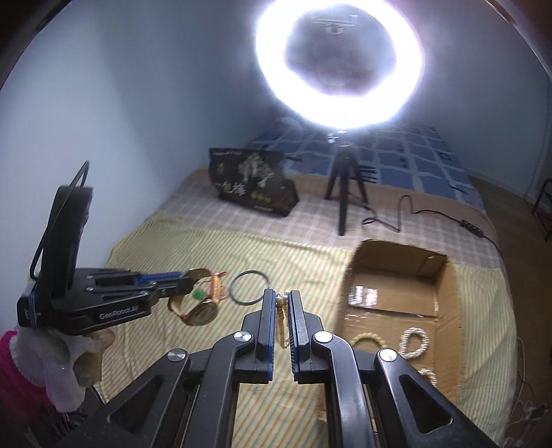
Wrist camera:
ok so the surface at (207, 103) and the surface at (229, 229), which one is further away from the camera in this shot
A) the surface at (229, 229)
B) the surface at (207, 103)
B)
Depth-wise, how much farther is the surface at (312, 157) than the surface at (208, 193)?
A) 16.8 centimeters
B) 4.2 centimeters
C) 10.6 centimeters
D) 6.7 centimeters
C)
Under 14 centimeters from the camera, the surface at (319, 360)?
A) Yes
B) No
A)
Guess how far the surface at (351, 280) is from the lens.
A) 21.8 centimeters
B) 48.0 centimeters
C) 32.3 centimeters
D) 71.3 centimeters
C)
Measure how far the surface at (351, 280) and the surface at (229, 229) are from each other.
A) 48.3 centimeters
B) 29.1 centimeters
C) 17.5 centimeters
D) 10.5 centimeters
B)
